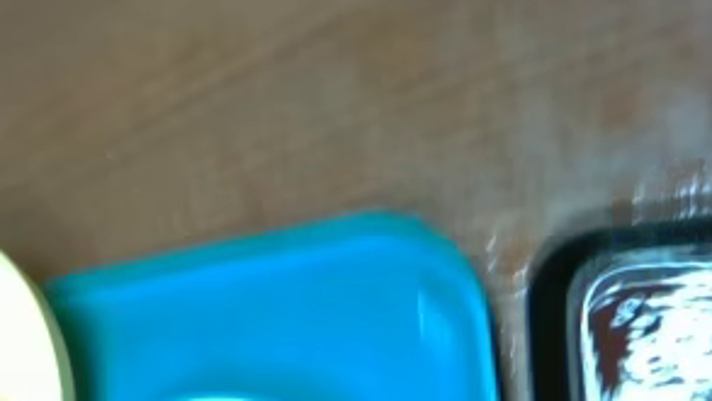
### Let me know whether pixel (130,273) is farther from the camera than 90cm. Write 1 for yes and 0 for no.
0

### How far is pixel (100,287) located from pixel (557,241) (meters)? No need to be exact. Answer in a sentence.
Between pixel (100,287) and pixel (557,241), the distance is 0.21m.

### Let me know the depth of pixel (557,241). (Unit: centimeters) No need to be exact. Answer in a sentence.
Pixel (557,241) lies at roughly 30cm from the camera.

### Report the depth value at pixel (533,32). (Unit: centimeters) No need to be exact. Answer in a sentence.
Pixel (533,32) has a depth from the camera of 33cm.

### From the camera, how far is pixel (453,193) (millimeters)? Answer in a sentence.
Measured from the camera, pixel (453,193) is 319mm away.

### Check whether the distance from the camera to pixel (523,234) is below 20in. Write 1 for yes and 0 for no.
1

